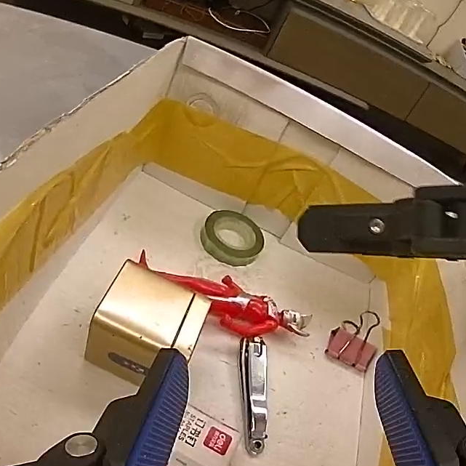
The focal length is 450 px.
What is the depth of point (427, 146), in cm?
179.1
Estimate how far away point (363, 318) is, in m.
0.349
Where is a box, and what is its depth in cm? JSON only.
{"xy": [145, 312], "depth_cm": 21.1}
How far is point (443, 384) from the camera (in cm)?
22.3
